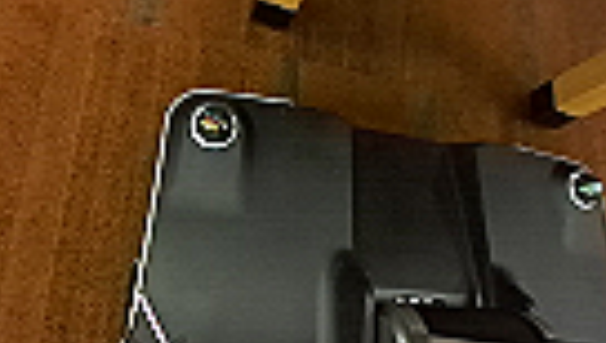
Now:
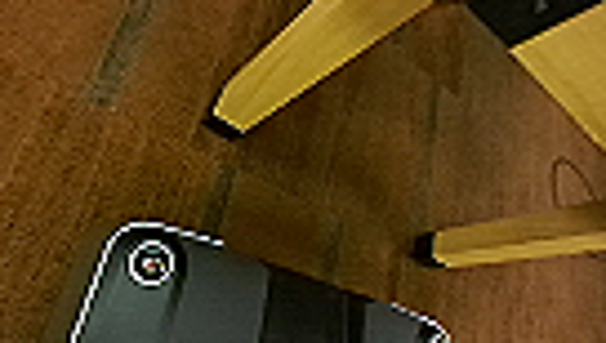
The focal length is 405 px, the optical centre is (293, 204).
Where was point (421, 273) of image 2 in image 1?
[544, 135]
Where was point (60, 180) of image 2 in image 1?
[127, 105]
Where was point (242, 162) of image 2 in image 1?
[303, 51]
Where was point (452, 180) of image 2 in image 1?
[564, 21]
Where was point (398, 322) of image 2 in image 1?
[522, 162]
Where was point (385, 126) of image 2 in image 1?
out of view
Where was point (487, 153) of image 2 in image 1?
out of view
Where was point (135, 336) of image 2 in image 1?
[215, 202]
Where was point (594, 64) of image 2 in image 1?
out of view
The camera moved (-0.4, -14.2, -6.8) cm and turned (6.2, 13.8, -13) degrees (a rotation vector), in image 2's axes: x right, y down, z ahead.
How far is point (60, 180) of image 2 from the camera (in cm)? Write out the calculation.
Same point in image 1: (127, 105)
Lens distortion: small
Corrected for the turn = (127, 105) rotated by (-6.2, -13.8, 13) degrees = (32, 90)
Parallax in y = 90 - 180 = -90 px
Pixels from centre = 90 - 204 = -114 px
Depth = (focal length * move down - pixels from centre * move ahead) / parallax = (405 * (-14.2) - (-114) * (-6.8)) / (-90) = (-5751 - 775.2) / (-90) = -6526.2 / (-90) = 72.5 cm
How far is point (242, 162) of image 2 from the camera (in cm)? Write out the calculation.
Same point in image 1: (303, 51)
Lens distortion: small
Corrected for the turn = (303, 51) rotated by (-6.2, -13.8, 13) degrees = (235, 93)
Parallax in y = 93 - 162 = -69 px
Pixels from centre = 93 - 204 = -111 px
Depth = (focal length * move down - pixels from centre * move ahead) / parallax = (405 * (-14.2) - (-111) * (-6.8)) / (-69) = (-5751 - 754.8) / (-69) = -6505.8 / (-69) = 94.3 cm
